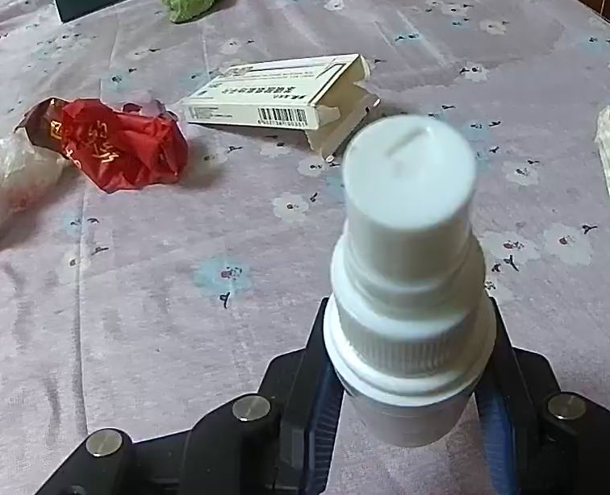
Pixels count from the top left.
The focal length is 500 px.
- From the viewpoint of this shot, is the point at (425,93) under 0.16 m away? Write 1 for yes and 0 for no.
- 0
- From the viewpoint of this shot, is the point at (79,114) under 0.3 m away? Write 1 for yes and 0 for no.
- 1
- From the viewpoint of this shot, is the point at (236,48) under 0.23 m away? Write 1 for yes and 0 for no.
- 0
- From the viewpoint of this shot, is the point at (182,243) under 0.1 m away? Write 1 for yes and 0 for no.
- 0
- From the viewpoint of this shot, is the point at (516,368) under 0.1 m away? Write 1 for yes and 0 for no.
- 1
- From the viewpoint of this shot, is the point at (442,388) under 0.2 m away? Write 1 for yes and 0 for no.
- 1
